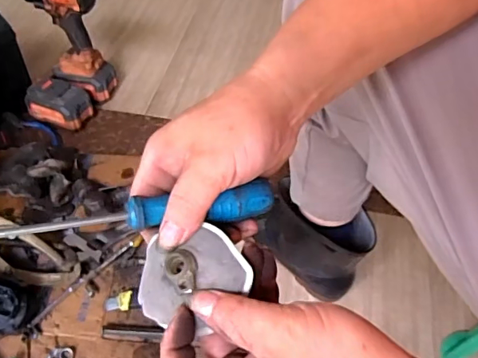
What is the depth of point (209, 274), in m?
0.273
